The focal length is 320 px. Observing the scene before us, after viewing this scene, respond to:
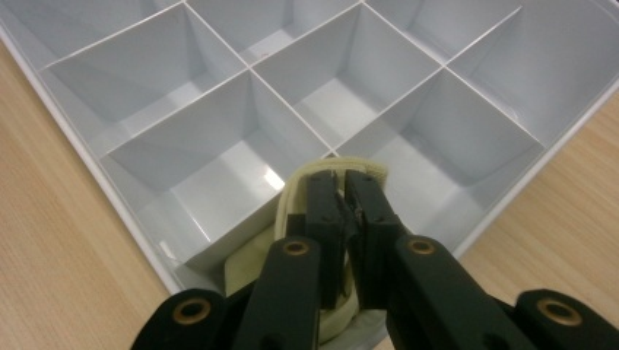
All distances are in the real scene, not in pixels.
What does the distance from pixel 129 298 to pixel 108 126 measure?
4.26 inches

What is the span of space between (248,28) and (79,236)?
17.3 centimetres

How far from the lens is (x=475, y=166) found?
0.626 ft

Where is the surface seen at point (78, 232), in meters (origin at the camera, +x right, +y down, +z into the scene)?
(-0.132, 0.033, 0.180)

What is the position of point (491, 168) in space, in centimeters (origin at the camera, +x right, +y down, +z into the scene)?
(10.5, -0.4, 18.2)

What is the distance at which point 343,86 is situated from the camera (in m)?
0.227

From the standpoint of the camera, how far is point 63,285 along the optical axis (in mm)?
169

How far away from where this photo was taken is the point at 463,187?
19.8 centimetres

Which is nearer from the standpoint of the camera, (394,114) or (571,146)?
(394,114)

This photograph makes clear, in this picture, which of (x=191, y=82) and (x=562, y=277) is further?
(x=191, y=82)

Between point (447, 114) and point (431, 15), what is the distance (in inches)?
3.79

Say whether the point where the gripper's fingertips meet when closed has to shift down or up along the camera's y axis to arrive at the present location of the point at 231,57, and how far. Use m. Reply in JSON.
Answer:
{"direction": "up", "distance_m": 0.072}

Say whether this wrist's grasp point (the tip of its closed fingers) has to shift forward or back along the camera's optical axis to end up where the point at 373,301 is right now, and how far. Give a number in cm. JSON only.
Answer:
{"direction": "back", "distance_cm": 3.7}

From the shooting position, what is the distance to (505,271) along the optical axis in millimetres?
180

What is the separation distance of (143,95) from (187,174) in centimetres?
6.2

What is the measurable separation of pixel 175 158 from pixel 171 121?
0.030 m

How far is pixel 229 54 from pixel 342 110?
0.272ft

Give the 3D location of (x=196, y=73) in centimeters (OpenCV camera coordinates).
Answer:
(-7.8, -7.0, 22.0)

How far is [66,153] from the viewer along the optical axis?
0.200 m

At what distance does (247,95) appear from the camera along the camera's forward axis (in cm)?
17.6

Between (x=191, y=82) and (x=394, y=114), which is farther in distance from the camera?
(x=191, y=82)

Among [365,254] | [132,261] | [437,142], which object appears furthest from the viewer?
[437,142]

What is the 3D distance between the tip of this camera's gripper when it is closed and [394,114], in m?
0.083

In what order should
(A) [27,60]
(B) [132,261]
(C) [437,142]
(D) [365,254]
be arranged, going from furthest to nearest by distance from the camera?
(C) [437,142] > (B) [132,261] > (A) [27,60] > (D) [365,254]

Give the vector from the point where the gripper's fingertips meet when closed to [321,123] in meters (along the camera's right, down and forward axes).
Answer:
(0.000, -0.041, 0.102)

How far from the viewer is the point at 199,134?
17.2 cm

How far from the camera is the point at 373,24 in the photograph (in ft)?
0.621
